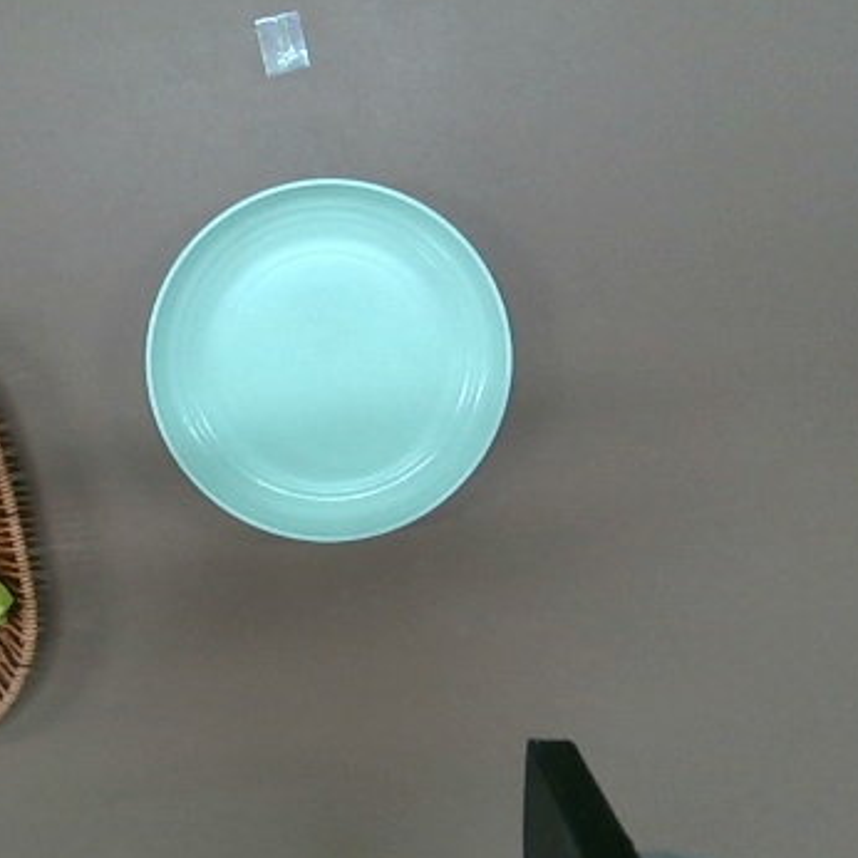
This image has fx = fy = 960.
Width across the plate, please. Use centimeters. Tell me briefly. 19.6 cm, roughly.
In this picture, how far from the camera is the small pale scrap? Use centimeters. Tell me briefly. Its depth is about 50.8 cm.
